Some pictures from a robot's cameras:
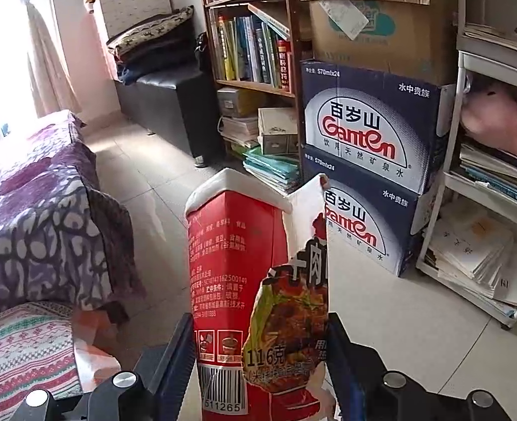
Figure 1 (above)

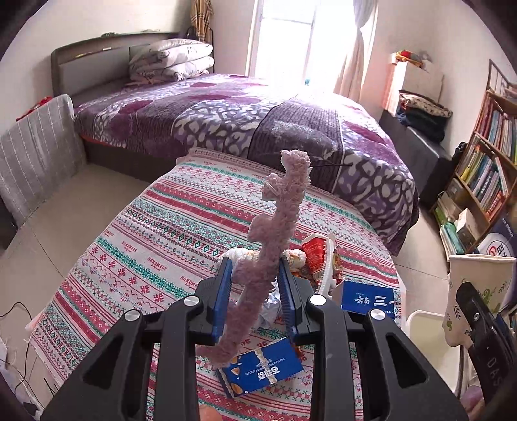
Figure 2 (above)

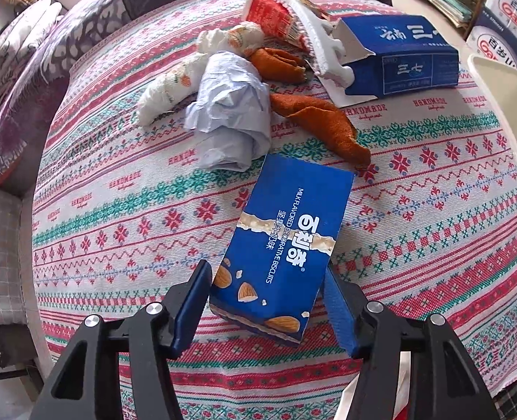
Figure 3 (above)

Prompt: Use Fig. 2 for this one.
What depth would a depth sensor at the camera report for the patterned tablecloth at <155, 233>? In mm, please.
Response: 333 mm

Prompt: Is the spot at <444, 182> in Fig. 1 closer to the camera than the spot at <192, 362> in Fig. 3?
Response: no

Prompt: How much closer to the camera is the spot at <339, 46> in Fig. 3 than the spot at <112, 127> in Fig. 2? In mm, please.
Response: 537 mm

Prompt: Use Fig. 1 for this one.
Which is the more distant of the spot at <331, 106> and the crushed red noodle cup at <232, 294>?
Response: the spot at <331, 106>

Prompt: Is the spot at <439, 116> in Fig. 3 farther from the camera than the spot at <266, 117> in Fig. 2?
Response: no

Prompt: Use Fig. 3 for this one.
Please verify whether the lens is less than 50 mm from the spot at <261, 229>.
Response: no

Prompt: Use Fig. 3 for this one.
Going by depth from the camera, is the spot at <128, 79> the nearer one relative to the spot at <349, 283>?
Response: no

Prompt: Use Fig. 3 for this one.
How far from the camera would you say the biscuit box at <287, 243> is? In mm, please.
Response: 108 mm

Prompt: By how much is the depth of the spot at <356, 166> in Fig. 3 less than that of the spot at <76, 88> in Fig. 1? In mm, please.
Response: 1820 mm

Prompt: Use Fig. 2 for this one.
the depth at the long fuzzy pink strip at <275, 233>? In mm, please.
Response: 115 mm

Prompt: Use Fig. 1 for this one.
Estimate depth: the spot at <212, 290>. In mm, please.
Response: 96 mm

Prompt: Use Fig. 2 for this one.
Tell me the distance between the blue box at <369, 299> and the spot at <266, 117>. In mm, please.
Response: 570 mm

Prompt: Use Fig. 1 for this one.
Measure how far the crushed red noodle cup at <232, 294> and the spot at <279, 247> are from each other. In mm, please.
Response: 24 mm

